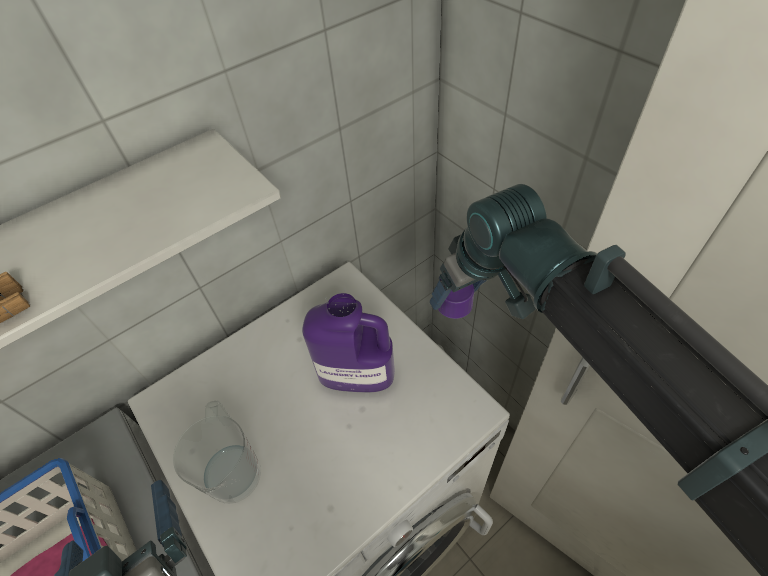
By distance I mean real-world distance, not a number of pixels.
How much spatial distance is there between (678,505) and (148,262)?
3.437 feet

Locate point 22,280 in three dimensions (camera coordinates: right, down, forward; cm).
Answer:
(-47.5, -1.0, 63.7)

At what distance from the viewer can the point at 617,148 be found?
2.774 feet

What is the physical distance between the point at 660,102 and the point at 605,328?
26.2cm

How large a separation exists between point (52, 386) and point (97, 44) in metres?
0.646

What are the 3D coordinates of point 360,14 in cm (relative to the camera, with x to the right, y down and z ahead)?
(-4.3, -49.8, 88.3)

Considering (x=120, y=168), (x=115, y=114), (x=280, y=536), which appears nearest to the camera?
(x=115, y=114)

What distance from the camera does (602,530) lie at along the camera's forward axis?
1249 mm

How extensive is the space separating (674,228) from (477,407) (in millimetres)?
538

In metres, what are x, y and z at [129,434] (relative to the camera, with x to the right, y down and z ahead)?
(-0.523, 0.301, 0.997)

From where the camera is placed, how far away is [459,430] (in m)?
0.959

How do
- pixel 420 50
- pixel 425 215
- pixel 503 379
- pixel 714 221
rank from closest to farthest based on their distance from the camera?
pixel 714 221
pixel 420 50
pixel 425 215
pixel 503 379

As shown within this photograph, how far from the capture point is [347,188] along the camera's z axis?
113.7 cm

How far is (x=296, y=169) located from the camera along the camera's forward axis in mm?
1005

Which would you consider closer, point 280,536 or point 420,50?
point 280,536

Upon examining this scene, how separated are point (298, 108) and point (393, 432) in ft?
2.147

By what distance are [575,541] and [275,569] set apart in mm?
993

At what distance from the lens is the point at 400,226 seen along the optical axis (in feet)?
4.486

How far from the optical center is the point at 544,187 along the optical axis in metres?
1.033

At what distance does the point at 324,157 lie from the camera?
103.4 cm

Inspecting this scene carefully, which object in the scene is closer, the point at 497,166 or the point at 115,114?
the point at 115,114

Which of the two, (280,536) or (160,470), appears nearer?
(280,536)

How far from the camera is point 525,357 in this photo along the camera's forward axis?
4.826 ft
